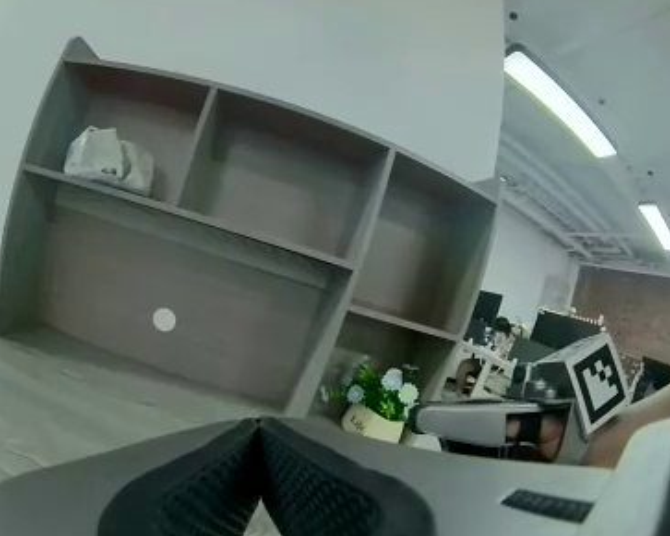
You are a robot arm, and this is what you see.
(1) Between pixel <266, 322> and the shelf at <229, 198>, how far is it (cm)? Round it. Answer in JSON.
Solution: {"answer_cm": 27}
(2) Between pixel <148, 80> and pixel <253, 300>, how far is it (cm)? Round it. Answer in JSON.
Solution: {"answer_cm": 47}
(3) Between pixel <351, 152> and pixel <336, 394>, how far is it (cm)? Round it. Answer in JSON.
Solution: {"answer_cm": 50}
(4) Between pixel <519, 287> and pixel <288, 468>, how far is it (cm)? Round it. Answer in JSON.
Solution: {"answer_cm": 504}
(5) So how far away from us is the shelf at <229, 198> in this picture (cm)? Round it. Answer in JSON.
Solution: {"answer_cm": 52}
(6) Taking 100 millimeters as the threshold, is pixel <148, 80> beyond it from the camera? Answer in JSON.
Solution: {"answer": true}
